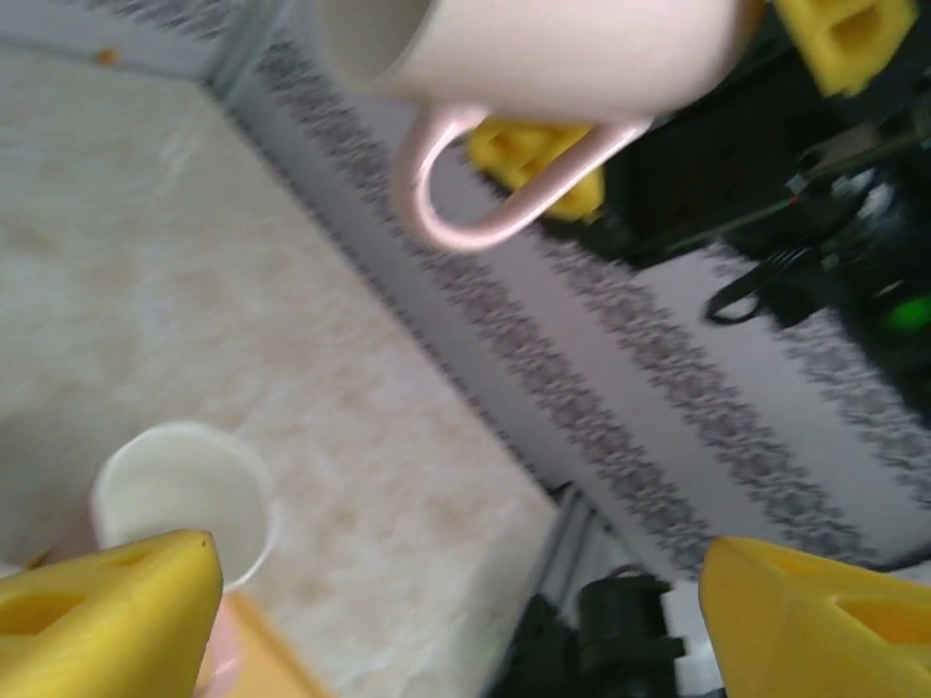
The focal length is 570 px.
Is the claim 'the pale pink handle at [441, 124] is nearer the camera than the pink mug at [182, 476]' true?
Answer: Yes
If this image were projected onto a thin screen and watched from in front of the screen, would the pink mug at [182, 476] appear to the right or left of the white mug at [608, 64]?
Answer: Left
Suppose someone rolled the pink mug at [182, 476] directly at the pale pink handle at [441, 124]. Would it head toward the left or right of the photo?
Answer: Right
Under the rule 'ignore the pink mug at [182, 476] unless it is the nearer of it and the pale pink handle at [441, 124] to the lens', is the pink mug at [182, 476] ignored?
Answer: Yes
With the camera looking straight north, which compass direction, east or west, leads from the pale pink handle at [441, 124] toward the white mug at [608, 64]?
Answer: East
